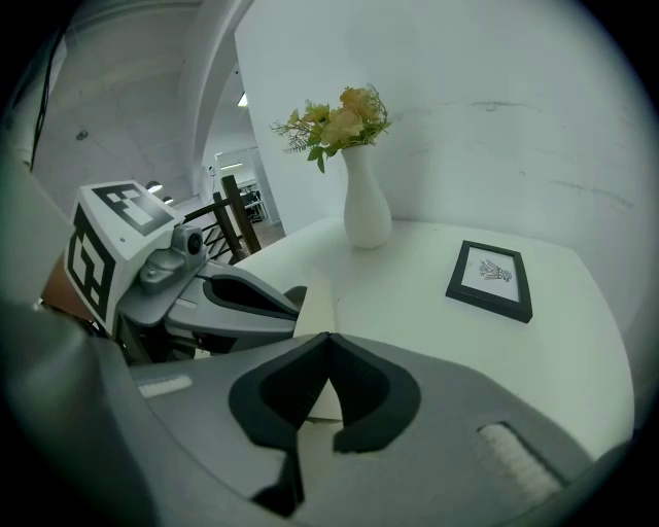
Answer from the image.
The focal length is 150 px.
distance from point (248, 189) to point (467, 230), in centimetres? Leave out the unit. 545.1
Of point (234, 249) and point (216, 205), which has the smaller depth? point (216, 205)
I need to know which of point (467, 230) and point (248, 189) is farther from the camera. point (248, 189)
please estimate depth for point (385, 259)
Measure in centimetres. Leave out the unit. 27.7
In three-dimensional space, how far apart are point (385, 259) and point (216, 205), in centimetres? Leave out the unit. 194.3
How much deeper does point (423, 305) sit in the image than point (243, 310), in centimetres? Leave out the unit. 7.0
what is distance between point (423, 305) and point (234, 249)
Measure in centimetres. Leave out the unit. 210.2
